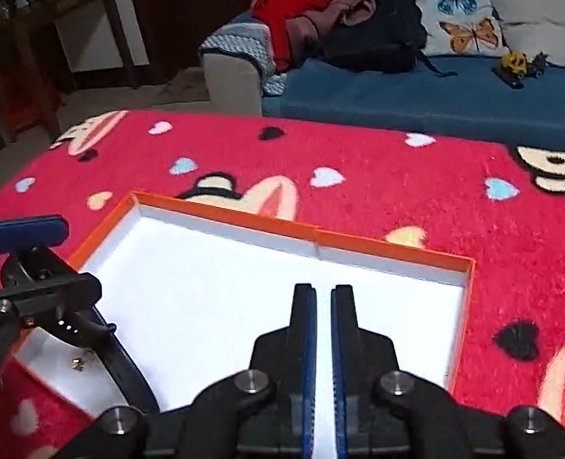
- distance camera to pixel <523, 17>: 126.6 cm
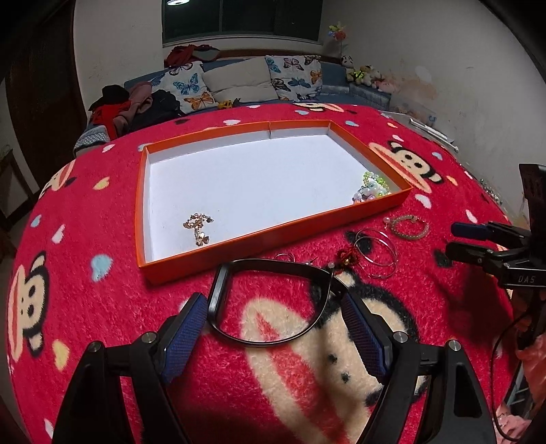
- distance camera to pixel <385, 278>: 16.8 cm
